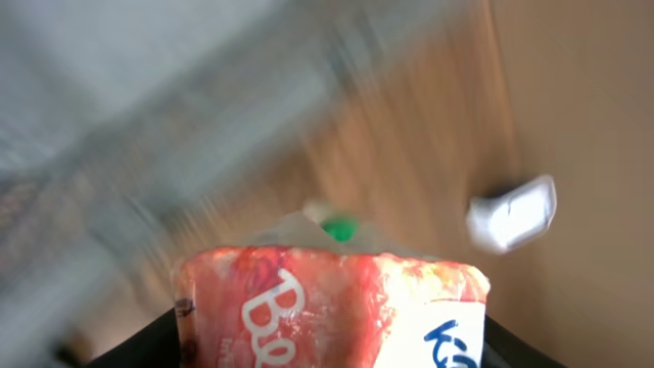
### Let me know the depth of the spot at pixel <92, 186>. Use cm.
Roughly 34.2 centimeters.

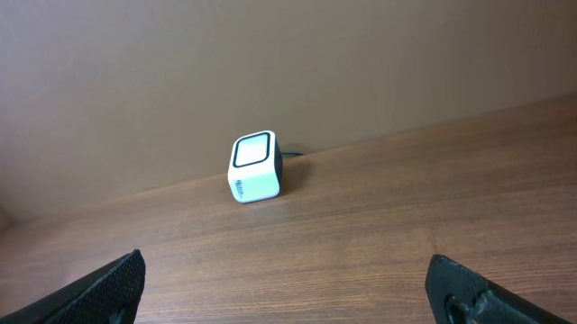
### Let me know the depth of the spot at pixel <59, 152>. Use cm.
Roughly 73.5 centimeters.

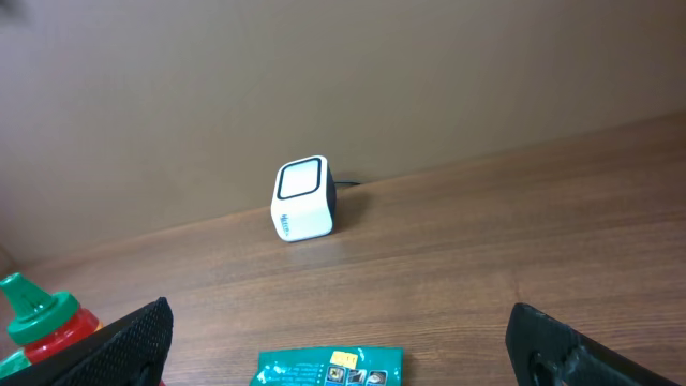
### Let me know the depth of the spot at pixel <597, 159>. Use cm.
Roughly 47.1 centimeters.

